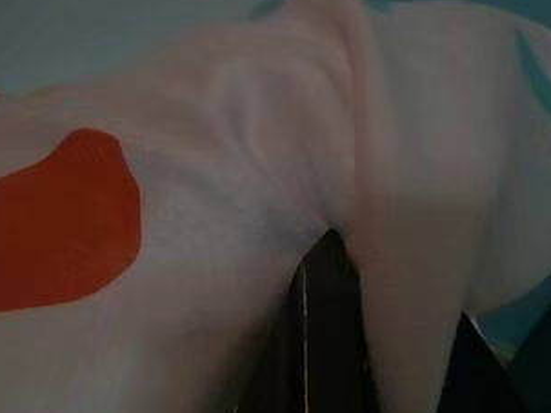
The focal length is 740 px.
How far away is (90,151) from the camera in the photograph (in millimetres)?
120

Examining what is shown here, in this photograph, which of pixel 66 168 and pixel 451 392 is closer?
pixel 451 392

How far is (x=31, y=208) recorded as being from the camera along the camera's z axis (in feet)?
0.377

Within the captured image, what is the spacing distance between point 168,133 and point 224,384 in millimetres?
42

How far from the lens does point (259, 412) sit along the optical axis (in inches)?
2.93

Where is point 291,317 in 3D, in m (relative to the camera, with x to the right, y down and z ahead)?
(0.002, 0.012, 0.084)

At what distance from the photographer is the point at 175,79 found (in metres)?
0.123

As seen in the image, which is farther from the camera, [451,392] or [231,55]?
[231,55]

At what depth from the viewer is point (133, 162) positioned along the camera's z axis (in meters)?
0.113

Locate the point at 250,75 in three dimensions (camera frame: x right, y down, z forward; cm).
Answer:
(-0.4, -2.1, 11.6)

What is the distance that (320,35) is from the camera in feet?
0.378

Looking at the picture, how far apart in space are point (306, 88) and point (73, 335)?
48 millimetres

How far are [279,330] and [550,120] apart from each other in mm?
61

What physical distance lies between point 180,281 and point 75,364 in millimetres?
17

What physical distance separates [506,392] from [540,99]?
0.190 ft

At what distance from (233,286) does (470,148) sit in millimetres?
39

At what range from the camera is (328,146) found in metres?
0.113

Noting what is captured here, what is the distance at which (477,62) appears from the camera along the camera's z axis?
0.111 m

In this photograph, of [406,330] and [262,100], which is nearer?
[406,330]

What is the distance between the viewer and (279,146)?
11.5cm

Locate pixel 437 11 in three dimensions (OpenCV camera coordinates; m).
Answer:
(0.026, -0.031, 0.116)
